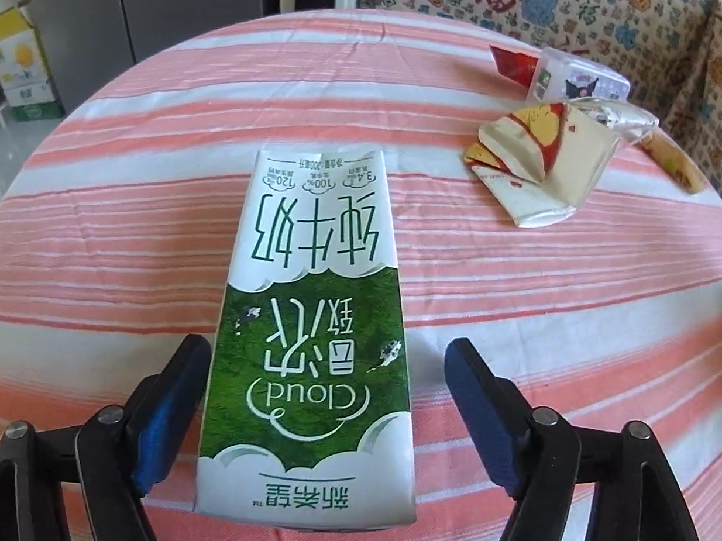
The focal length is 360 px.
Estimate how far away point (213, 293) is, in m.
0.14
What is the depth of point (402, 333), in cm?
8.6
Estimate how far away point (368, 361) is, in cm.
8.1
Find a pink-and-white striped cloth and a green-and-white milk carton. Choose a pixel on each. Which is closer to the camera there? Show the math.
Pink-and-white striped cloth: at (616, 314), depth ~ 13.6 cm
Green-and-white milk carton: at (308, 441), depth ~ 7.0 cm
Depths: 7.0 < 13.6
Answer: green-and-white milk carton
